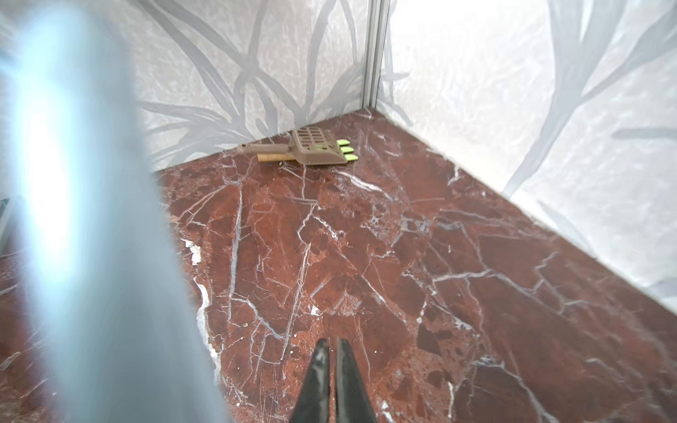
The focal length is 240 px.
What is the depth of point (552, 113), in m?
0.340
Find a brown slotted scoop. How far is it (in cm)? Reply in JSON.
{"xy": [313, 147], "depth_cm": 42.9}
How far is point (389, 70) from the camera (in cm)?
56.3
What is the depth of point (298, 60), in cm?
50.8
